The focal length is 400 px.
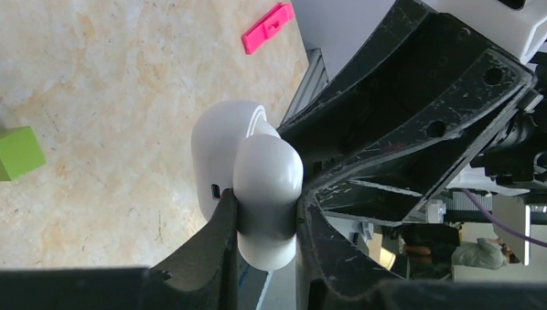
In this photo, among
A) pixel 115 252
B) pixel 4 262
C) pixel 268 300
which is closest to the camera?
pixel 4 262

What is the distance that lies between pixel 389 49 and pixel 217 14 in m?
0.318

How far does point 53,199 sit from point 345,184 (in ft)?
0.691

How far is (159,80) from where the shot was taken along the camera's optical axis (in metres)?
0.381

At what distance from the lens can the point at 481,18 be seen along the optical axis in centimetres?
20.2

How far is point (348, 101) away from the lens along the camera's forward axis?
214mm

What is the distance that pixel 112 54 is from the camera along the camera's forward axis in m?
0.328

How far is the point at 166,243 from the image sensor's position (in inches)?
15.09

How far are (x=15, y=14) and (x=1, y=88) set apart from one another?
0.051m

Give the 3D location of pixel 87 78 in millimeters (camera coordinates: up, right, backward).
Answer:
(60, -145, -305)

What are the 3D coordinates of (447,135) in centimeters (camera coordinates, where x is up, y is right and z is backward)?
(0.9, 7.9, -18.0)

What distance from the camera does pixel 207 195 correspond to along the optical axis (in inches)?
5.83

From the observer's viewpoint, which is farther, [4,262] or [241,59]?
[241,59]

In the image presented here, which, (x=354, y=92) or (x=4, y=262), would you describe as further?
(x=4, y=262)

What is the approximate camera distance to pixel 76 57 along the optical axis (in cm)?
29.7

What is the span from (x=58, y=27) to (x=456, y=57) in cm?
26.7

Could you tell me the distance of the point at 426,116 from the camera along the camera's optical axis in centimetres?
18.2

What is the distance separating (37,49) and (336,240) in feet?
0.868

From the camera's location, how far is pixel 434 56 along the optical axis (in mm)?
206

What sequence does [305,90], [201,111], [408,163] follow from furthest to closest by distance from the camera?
[305,90] → [201,111] → [408,163]

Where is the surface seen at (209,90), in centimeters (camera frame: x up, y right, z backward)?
(7.4, -7.4, -45.4)

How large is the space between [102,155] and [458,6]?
27.2cm

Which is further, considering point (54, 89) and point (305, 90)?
point (305, 90)
